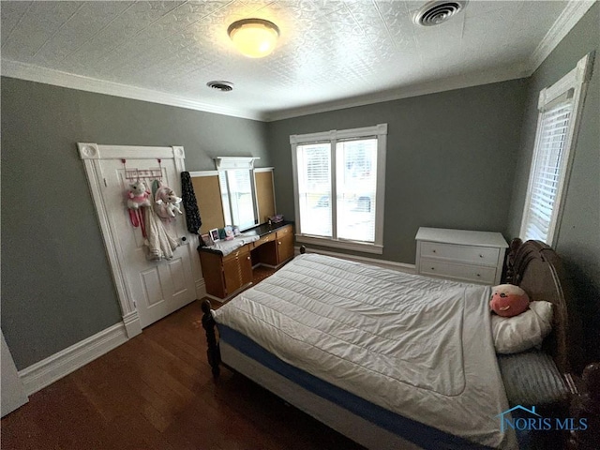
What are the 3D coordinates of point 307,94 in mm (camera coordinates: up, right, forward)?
(1673, 102, 2904)

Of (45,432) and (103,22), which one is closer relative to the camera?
(103,22)

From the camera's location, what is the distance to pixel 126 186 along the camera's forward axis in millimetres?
2400

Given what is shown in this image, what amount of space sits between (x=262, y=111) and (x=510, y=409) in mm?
4134

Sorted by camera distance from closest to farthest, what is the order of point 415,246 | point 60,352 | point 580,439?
point 580,439 → point 60,352 → point 415,246

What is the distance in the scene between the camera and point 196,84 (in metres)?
2.41

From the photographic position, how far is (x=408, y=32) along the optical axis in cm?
160

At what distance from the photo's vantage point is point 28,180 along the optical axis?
1.82 m

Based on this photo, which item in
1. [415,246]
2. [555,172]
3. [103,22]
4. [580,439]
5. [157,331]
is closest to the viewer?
[580,439]

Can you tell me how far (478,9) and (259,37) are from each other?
1.36 meters

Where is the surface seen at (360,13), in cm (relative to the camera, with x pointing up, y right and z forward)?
(127, 36, 137)

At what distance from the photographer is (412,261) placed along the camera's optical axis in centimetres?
333

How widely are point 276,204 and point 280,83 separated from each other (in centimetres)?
228

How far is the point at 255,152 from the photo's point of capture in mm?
3887

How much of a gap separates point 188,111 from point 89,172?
53.1 inches

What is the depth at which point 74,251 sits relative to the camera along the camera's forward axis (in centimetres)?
210

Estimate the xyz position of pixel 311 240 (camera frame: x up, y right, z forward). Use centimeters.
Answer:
(-28, 21, 415)

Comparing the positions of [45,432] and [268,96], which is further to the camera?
[268,96]

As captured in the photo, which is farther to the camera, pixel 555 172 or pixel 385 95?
pixel 385 95

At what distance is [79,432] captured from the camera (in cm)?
161

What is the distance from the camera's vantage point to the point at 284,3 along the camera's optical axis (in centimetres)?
125

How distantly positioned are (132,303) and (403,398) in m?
2.75

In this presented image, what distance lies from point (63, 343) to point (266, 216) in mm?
2933
